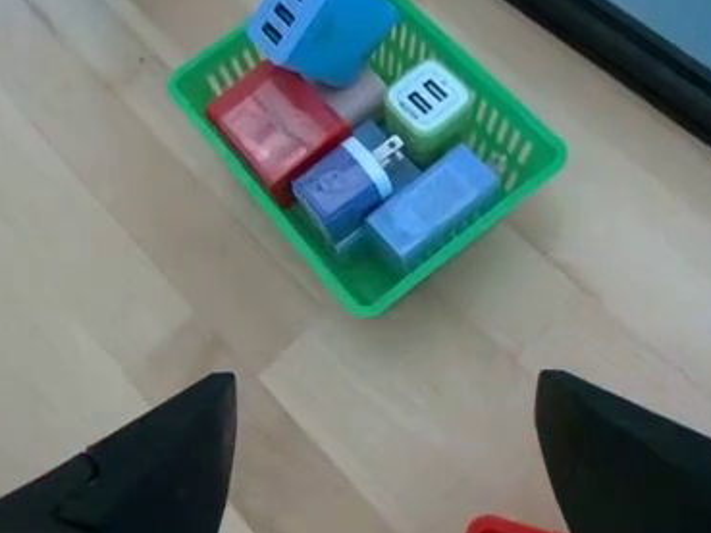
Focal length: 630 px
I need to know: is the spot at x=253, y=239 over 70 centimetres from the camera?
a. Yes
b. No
b
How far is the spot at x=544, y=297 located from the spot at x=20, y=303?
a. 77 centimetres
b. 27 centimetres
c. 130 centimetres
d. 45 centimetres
b
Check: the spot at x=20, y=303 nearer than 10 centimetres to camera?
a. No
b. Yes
a
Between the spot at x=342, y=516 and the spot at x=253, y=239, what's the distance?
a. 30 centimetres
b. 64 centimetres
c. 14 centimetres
c
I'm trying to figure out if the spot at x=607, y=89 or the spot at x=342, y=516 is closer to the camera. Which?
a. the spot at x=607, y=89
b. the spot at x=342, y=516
b
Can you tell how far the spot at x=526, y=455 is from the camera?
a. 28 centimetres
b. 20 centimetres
a
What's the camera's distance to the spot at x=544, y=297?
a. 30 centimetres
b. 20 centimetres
a
